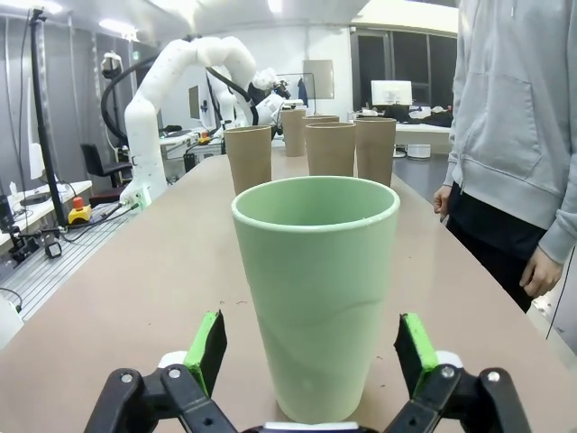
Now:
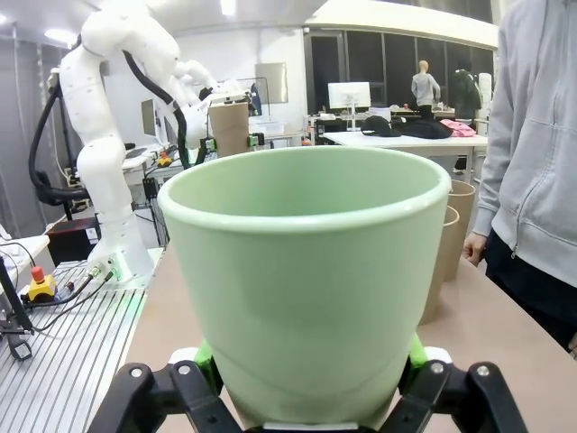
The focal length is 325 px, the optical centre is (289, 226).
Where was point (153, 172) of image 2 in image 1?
[193, 149]
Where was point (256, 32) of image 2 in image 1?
[304, 30]
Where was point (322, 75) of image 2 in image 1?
[367, 73]
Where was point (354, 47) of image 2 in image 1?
[400, 47]
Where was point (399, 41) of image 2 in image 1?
[444, 43]
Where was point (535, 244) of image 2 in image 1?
[476, 177]
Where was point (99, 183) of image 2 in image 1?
[134, 130]
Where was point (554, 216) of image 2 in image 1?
[487, 148]
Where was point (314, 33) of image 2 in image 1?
[360, 33]
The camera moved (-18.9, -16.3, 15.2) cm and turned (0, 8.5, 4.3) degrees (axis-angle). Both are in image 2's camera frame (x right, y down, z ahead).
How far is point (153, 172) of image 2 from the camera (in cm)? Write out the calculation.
Match in image 1: (193, 149)
Lens distortion: too large to triangulate
Estimated depth ~ 235.6 cm
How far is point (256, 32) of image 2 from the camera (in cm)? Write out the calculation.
Match in image 1: (304, 30)
Lens distortion: too large to triangulate
Estimated depth ~ 489.6 cm
